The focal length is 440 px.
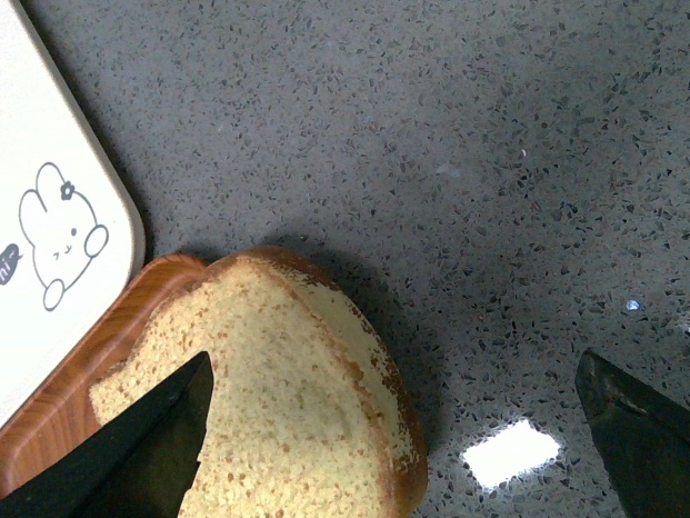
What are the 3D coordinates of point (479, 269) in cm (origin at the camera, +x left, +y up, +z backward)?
(-4.6, -0.4, -15.0)

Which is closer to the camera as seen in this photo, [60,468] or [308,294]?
[60,468]

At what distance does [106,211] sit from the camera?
0.755 ft

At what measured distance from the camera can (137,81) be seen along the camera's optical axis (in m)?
0.226

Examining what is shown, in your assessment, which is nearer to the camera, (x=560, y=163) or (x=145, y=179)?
(x=560, y=163)

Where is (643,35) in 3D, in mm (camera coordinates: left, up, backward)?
(-88, 66, -130)

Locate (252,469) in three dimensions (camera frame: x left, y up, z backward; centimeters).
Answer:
(3.1, -7.2, -14.9)

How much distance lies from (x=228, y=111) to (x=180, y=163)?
3.6cm

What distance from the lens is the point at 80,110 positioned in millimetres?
234

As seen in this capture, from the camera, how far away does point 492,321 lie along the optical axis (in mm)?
148

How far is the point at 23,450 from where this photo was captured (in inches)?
10.09

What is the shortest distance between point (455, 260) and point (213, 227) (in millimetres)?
110

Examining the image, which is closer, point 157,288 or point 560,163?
point 560,163

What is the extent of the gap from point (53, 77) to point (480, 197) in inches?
9.42

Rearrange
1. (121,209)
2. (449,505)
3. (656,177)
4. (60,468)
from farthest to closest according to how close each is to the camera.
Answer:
(121,209) > (449,505) > (656,177) > (60,468)

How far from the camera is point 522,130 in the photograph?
144 millimetres

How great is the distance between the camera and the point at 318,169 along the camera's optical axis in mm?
178

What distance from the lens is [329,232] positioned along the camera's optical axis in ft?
0.577

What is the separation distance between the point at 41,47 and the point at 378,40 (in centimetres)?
20.6

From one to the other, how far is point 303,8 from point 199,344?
14.0 cm

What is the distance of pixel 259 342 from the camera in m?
0.143

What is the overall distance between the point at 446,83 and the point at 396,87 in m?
0.019

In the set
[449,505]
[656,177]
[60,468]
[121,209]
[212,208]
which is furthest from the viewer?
[121,209]
